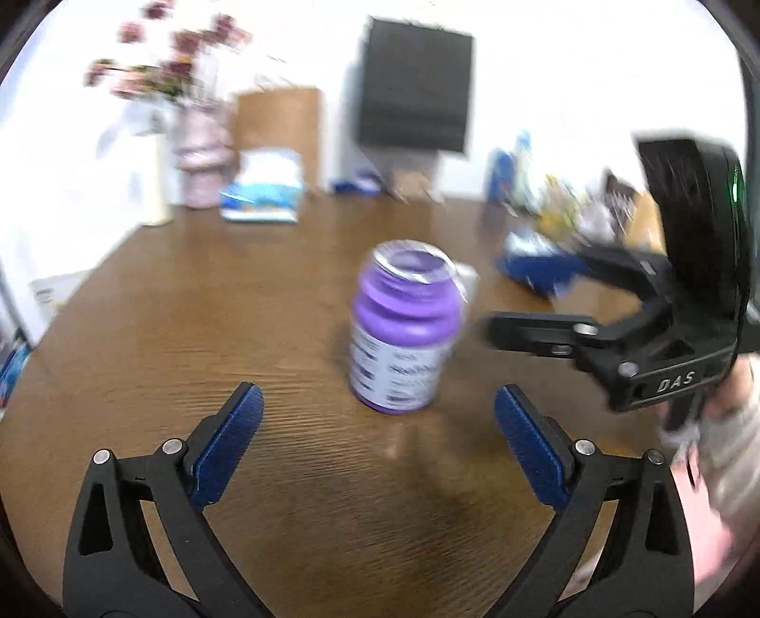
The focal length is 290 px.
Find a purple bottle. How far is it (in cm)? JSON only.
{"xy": [407, 303], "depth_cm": 15.0}
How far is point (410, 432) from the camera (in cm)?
18.0
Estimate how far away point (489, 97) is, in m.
0.634
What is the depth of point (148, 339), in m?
0.215
